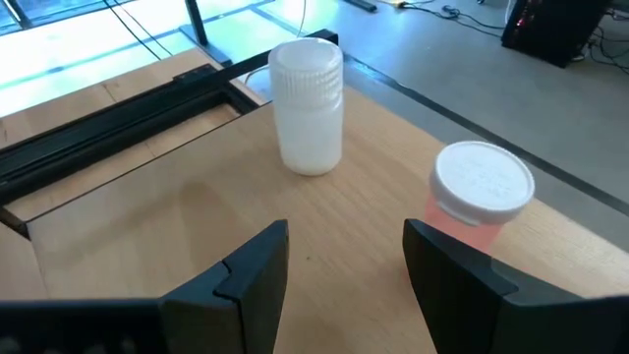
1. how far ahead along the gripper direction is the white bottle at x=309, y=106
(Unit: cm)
4.8 cm.
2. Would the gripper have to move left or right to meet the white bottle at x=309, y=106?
Left.
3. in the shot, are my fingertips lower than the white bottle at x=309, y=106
Yes.
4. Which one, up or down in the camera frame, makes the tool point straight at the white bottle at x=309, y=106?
Up.
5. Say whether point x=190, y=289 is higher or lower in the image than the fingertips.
Lower.
